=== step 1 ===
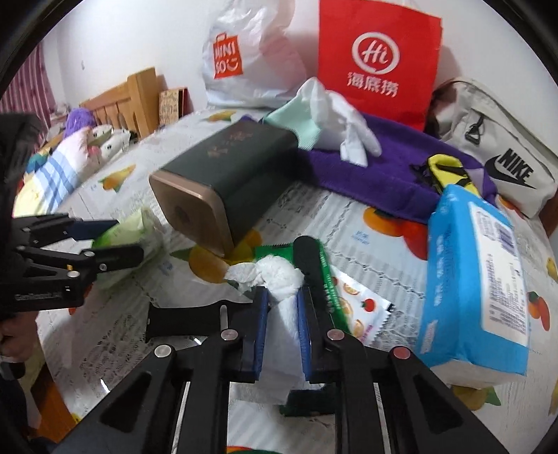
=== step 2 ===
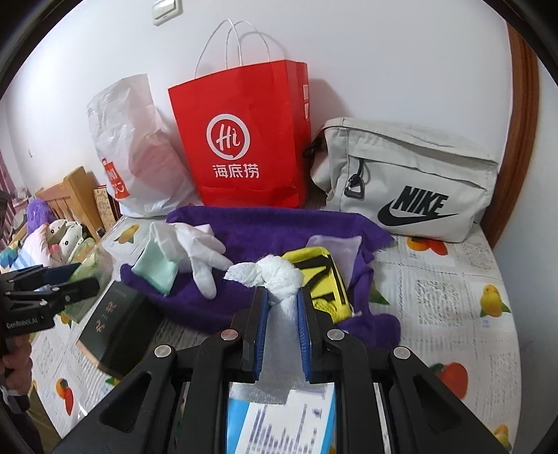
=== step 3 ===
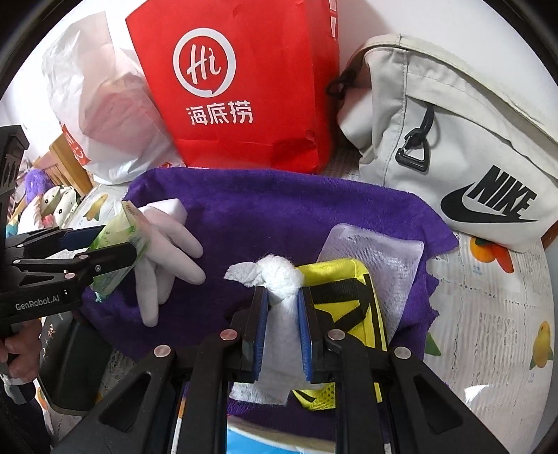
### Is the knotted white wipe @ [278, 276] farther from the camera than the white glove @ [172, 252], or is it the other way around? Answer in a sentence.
I think the white glove.

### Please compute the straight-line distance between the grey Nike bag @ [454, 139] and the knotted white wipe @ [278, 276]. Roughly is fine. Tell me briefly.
About 18 cm.

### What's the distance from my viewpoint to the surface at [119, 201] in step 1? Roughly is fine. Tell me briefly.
22 cm.

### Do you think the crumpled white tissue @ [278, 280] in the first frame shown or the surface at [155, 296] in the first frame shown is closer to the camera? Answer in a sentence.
The crumpled white tissue @ [278, 280] in the first frame shown is closest.

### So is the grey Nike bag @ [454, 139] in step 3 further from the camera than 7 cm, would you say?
Yes.

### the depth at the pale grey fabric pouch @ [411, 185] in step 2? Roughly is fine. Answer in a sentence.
The camera is 28 cm from the pale grey fabric pouch @ [411, 185] in step 2.

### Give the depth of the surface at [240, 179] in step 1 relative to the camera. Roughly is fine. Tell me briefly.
Depth: 15 cm.

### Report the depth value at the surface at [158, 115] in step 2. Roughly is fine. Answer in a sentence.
The depth is 37 cm.

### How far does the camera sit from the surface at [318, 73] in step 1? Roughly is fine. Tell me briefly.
Maybe 35 cm.

